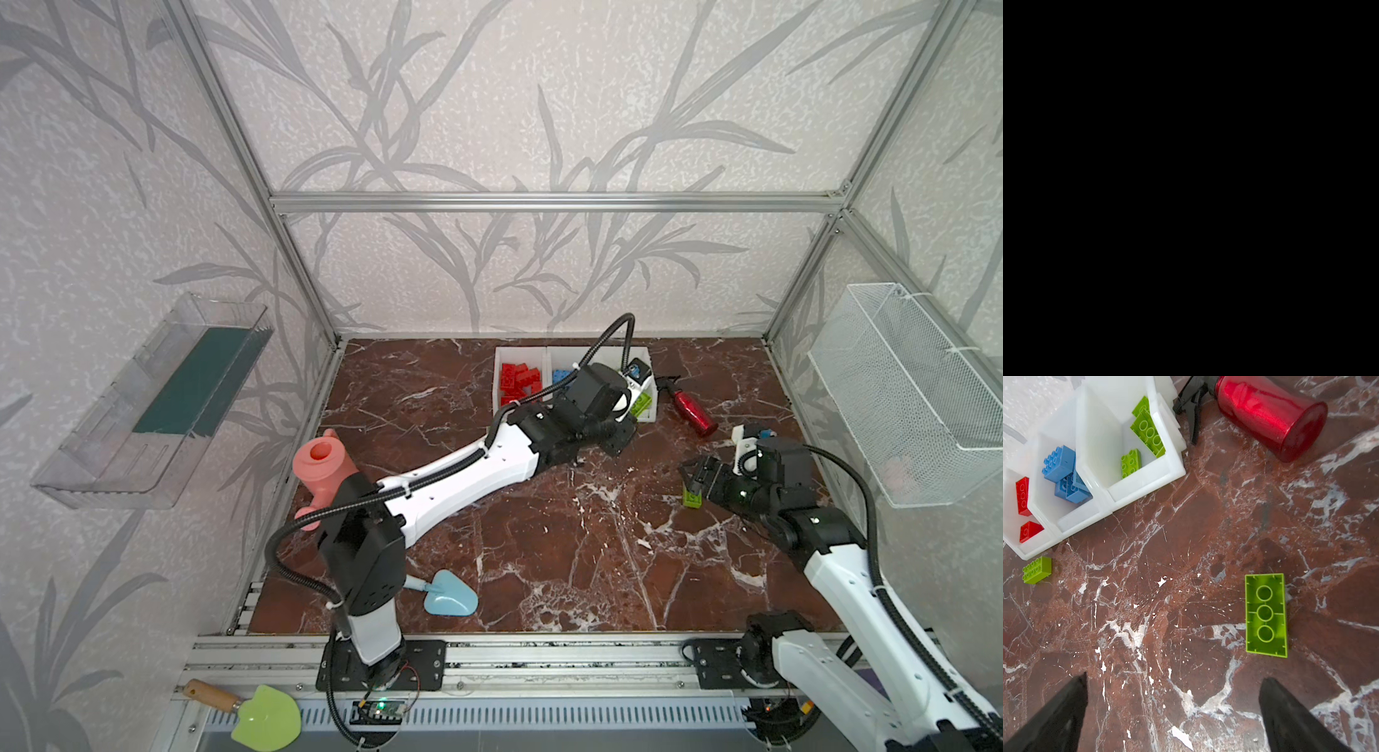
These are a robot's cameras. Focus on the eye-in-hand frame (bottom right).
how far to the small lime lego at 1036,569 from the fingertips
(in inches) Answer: I'd put it at 15.6 in.
